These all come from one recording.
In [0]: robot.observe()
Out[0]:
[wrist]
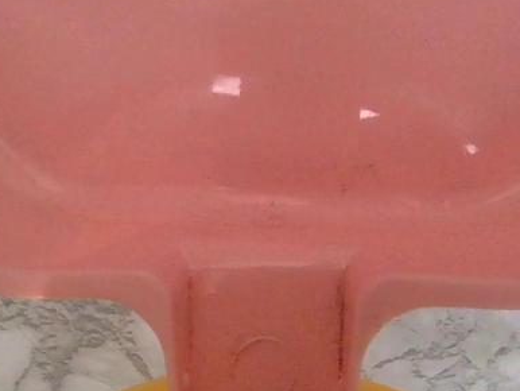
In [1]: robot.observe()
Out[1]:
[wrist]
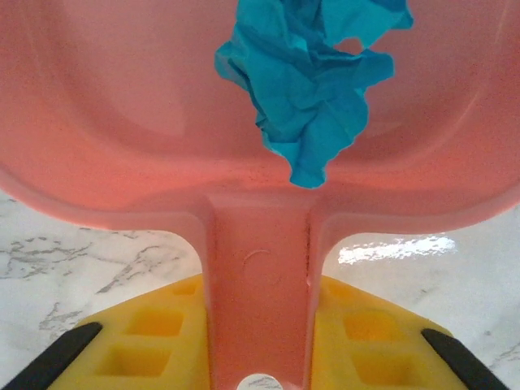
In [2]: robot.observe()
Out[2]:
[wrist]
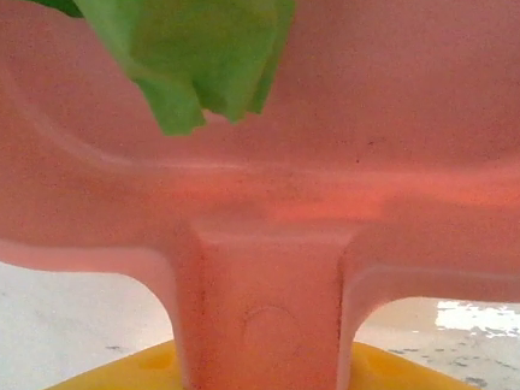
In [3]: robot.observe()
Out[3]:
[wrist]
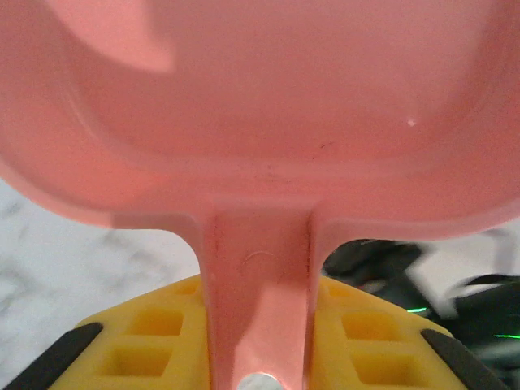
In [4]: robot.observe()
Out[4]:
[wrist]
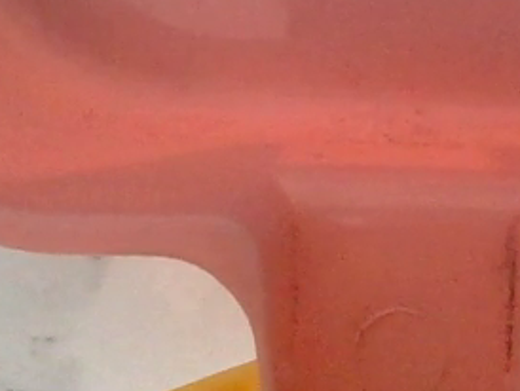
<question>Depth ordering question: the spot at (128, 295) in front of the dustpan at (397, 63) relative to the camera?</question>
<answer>nope</answer>
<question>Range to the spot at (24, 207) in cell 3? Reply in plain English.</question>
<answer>Estimated at 26 centimetres.</answer>
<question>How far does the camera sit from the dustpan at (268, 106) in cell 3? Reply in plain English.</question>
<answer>Its depth is about 9 centimetres.</answer>
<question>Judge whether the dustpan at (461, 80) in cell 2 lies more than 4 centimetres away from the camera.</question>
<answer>yep</answer>
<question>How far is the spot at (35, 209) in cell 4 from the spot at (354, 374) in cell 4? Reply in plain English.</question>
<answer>Around 3 centimetres.</answer>
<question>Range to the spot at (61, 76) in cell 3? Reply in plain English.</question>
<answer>Approximately 9 centimetres.</answer>
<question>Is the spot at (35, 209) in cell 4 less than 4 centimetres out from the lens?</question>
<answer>nope</answer>
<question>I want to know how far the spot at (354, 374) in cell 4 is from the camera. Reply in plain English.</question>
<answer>About 7 centimetres.</answer>
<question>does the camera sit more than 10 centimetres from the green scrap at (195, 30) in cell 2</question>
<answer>nope</answer>
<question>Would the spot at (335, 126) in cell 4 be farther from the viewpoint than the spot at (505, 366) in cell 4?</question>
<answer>yep</answer>
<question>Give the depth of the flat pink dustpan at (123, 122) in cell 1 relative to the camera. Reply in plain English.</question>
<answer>Looks like 9 centimetres.</answer>
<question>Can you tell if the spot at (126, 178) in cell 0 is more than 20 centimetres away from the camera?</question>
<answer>nope</answer>
